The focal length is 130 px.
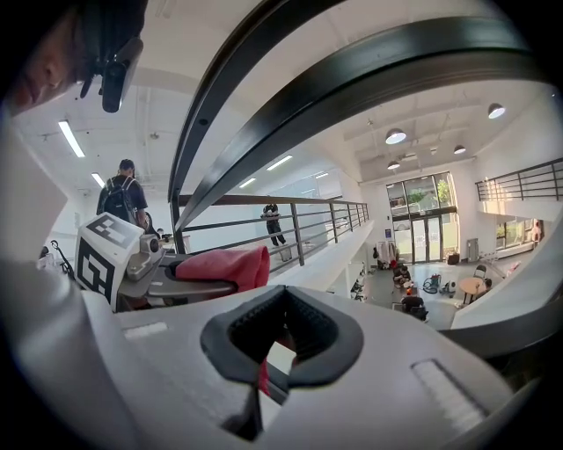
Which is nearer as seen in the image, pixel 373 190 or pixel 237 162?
pixel 237 162

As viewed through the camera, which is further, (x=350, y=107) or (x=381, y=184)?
(x=381, y=184)

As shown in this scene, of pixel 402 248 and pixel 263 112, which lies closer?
pixel 263 112

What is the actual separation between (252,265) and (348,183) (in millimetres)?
5218

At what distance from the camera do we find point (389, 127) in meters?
2.921

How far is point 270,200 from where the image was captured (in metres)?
1.338

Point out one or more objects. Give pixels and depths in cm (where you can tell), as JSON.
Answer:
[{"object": "handrail", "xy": [370, 79]}, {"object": "cloth", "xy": [231, 263], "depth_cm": 15.2}]

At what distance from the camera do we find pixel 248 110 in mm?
1318

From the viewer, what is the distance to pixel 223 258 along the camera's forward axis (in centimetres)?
15.7

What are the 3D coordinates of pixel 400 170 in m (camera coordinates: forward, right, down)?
(4.789, 5.311, -2.430)

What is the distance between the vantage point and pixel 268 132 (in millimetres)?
86

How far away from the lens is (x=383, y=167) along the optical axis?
5.183 meters

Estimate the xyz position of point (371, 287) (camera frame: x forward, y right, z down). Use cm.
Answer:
(453.7, 347.8, 266.7)

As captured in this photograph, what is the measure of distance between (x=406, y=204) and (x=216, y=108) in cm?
758.6

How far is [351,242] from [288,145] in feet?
10.065

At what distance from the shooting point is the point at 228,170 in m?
0.129

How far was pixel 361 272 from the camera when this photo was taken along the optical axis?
12.222 ft

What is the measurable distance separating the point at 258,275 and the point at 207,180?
14.7 cm
